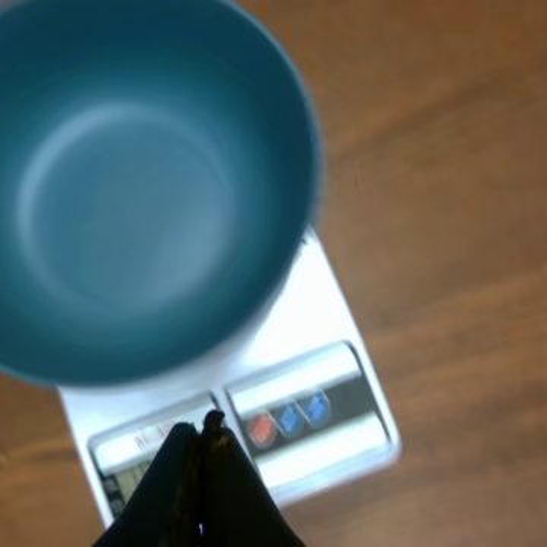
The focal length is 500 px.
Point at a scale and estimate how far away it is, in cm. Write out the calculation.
Position in the image: (289, 380)
Edge pixels: (81, 458), (362, 342)
Span in the image = sqrt((362 - 81)^2 + (458 - 342)^2) = 304 px
Physical span ≈ 15.1 cm
Depth = focal length * physical span / span in the image = 500 * 15.1 / 304 = 24.8 cm
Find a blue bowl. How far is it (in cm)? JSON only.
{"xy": [104, 157], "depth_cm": 24.8}
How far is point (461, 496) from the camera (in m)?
0.25
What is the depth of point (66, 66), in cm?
22.1
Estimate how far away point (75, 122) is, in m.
0.24
